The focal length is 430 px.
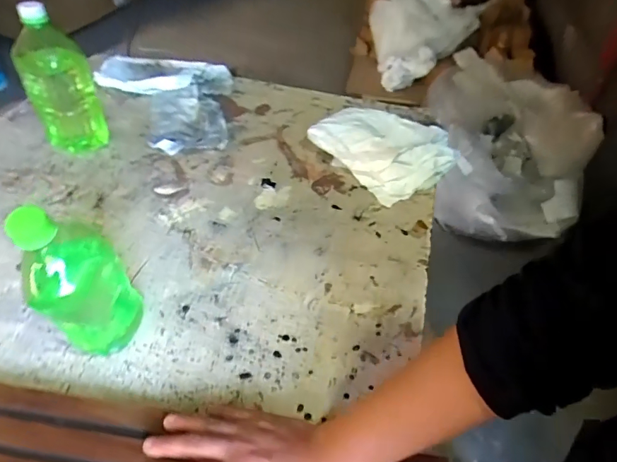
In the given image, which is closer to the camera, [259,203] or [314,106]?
[259,203]

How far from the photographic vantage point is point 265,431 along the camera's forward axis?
0.38 m

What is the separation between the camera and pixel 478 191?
167.6 cm

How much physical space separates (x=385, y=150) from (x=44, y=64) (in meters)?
0.53

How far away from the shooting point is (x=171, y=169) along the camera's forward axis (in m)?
0.70

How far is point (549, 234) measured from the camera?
172.3 cm

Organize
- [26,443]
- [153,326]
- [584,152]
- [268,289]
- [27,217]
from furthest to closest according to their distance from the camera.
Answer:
[584,152]
[268,289]
[153,326]
[26,443]
[27,217]

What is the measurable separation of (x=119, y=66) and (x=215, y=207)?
19.14 inches

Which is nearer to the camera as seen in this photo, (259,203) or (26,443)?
(26,443)

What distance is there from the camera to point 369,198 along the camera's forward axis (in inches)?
26.93

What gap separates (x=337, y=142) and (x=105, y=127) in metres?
0.40

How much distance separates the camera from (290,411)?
0.43 metres

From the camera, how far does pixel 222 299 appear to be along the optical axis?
52.4 centimetres

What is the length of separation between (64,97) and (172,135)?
17.2cm

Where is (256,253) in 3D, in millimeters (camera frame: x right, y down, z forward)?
(-70, 31, 579)

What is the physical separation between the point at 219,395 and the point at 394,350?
0.657ft

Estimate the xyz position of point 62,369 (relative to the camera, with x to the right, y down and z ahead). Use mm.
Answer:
(-262, 147, 451)

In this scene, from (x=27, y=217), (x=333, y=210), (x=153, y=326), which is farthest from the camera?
(x=333, y=210)

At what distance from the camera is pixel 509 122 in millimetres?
2374

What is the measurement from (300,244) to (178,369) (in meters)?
0.23

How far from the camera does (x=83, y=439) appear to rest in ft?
1.26

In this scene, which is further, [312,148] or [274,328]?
[312,148]

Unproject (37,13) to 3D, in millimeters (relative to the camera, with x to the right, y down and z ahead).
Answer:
(-377, -302, 590)
